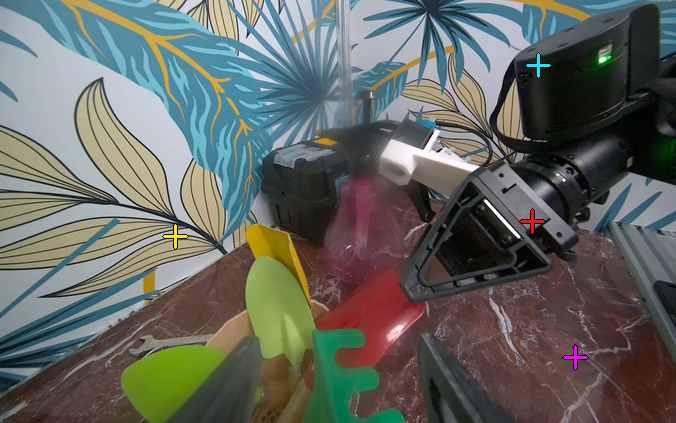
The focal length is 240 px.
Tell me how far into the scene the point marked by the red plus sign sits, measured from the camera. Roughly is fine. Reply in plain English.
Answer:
The range from the camera to the point marked by the red plus sign is 0.14 m.
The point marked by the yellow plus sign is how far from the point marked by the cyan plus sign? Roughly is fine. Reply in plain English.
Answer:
The point marked by the yellow plus sign lies at a distance from the point marked by the cyan plus sign of about 0.58 m.
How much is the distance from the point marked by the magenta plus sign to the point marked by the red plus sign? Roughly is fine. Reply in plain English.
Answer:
Taking depth into account, the point marked by the magenta plus sign and the point marked by the red plus sign are 0.31 m apart.
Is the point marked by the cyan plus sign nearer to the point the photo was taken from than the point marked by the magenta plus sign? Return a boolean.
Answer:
True
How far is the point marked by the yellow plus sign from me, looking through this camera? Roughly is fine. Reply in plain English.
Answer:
From the lens, the point marked by the yellow plus sign is about 0.47 m away.
